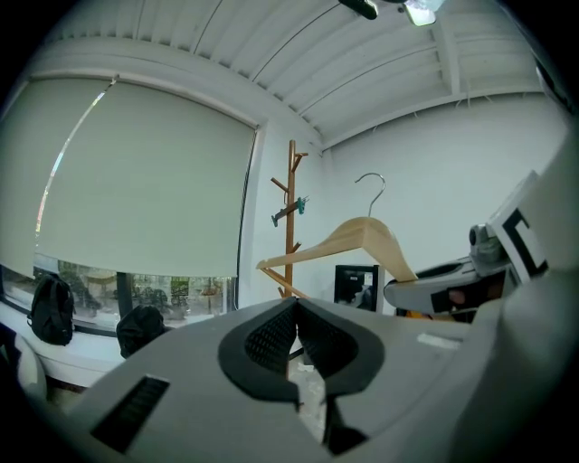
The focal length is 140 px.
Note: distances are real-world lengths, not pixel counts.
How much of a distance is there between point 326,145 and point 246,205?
1.564 meters

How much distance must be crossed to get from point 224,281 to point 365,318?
1.354m

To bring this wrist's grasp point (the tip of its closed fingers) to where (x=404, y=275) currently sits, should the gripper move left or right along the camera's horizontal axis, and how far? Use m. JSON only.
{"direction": "right", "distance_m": 0.119}

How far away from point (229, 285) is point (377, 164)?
2.120 meters

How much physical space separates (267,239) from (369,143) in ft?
5.840

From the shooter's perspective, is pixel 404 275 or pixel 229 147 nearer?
pixel 404 275

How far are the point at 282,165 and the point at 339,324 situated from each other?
4.924 feet

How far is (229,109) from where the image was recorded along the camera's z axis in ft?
3.646

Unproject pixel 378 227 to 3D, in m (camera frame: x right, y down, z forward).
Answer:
(0.106, -0.004, 0.150)

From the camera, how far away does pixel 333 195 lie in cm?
181.4

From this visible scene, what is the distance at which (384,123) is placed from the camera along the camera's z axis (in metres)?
1.327

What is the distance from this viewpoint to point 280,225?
48.91 inches

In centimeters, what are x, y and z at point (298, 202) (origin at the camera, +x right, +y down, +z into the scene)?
(2.7, -10.6, 49.5)

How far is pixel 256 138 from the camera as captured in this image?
1.378m

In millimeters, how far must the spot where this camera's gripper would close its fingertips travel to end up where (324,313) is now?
32

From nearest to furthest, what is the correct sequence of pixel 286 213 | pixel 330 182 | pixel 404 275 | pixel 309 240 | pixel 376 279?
pixel 404 275 → pixel 286 213 → pixel 376 279 → pixel 309 240 → pixel 330 182

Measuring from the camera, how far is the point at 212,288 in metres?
1.078

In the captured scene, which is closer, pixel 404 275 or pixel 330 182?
pixel 404 275

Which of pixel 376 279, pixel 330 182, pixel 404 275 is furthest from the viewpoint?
pixel 330 182

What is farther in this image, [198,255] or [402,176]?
[402,176]

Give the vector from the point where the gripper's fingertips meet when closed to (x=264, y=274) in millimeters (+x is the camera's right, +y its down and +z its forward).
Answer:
(-228, 302, 961)

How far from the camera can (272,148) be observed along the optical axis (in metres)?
1.291

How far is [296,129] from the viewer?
1.607 m

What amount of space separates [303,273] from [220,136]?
1.676 m

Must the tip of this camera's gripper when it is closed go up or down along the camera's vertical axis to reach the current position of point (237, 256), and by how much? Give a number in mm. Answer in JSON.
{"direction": "down", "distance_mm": 175}

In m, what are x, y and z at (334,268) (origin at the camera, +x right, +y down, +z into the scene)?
(0.516, 0.452, 1.585)

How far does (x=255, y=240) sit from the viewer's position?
1050mm
